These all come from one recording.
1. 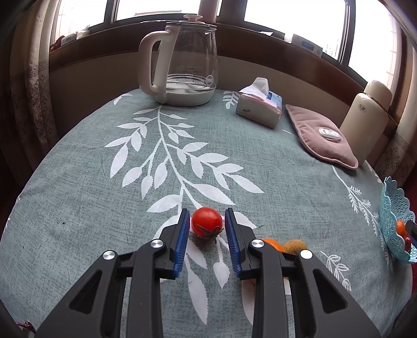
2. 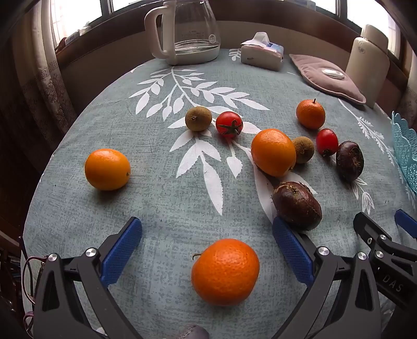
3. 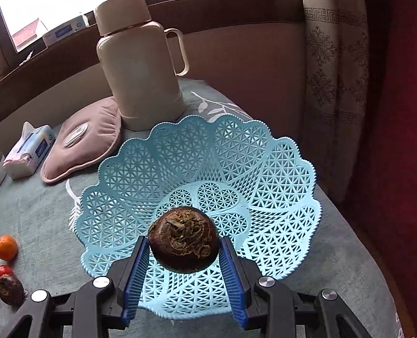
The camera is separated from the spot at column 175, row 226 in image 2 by 0.107m.
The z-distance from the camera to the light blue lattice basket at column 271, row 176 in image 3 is 0.209m.
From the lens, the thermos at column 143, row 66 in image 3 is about 0.296m away.
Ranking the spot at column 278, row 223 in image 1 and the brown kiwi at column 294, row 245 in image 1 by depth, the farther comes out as the spot at column 278, row 223 in image 1.
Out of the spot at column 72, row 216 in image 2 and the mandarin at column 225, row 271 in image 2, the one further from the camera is the spot at column 72, row 216 in image 2.
